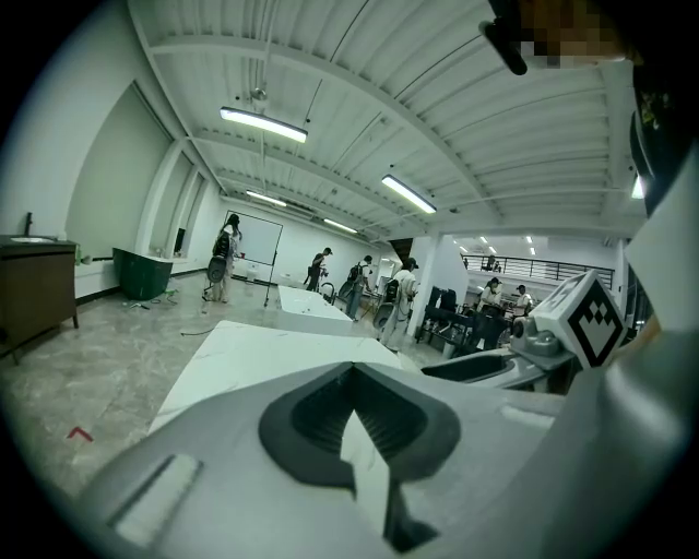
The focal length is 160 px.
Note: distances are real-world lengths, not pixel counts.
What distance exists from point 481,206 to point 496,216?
0.33m

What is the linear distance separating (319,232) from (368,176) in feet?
8.06

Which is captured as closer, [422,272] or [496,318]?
[496,318]

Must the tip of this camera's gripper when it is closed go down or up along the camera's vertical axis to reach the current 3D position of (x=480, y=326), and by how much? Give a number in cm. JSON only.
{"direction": "down", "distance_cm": 64.6}

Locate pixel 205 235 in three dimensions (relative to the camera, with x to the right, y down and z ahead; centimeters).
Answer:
(-420.5, -129.3, 377.3)

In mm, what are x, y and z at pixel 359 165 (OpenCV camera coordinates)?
(149, -1951, 2470)

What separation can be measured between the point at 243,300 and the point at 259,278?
1.75 m

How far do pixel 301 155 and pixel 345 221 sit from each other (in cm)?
236.0

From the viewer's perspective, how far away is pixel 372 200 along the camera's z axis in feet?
10.77

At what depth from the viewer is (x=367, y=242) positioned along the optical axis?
16.845 feet

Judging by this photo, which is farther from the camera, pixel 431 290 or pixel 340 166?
pixel 431 290

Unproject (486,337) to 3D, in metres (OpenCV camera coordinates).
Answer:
(1.973, 0.849, 1.928)

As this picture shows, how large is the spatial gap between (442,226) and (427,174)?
1748 mm

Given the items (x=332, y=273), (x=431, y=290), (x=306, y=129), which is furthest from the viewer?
(x=332, y=273)

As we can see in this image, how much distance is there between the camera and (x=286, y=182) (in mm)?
3593

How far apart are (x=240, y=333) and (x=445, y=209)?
3807 mm

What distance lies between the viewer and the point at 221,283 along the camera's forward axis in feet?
7.95

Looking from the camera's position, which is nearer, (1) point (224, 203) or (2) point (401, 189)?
(2) point (401, 189)

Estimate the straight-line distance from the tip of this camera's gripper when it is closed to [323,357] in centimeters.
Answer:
48.3

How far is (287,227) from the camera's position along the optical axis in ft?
14.98

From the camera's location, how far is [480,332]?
79.25 inches

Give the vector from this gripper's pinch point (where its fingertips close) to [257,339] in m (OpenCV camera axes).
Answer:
(-0.333, 0.152, 0.398)

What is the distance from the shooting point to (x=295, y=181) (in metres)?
3.46

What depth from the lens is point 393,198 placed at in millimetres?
3277

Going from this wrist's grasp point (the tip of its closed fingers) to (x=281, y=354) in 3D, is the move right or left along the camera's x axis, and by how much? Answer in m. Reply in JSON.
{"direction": "left", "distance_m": 0.228}

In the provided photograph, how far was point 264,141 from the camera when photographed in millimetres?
2118

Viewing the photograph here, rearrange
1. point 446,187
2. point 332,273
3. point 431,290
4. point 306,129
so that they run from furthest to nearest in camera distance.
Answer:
point 332,273 → point 431,290 → point 446,187 → point 306,129
